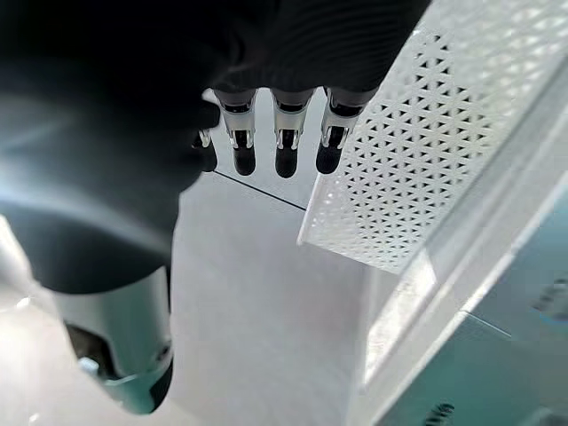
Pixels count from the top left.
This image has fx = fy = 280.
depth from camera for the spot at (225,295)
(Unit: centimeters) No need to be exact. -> About 105 centimeters
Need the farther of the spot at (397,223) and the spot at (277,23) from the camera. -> The spot at (397,223)
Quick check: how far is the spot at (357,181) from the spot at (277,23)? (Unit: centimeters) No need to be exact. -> About 31 centimeters
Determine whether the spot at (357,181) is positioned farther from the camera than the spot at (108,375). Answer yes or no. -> Yes
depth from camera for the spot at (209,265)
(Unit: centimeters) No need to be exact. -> About 105 centimeters
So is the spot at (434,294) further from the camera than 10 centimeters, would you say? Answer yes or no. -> Yes
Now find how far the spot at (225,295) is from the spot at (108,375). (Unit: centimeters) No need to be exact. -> About 101 centimeters
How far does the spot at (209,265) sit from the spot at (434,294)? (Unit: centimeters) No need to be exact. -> About 89 centimeters
